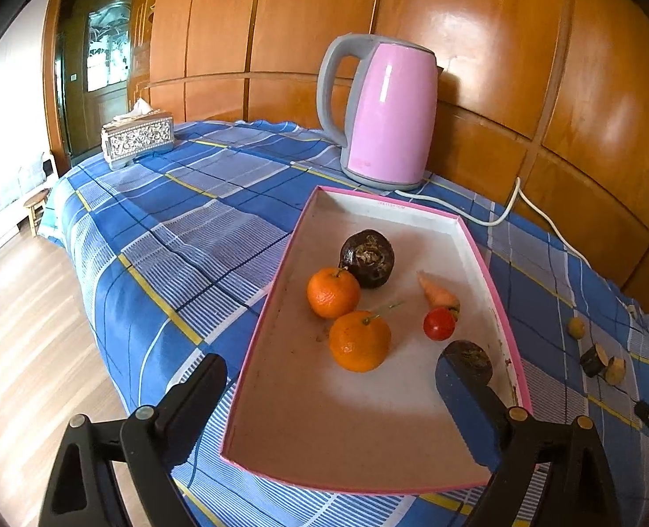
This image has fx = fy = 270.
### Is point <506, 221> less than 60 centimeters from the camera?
Yes

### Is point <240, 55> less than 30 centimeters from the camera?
No

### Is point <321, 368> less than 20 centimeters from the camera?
Yes

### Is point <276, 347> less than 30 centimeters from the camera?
Yes

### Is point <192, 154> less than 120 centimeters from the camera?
Yes

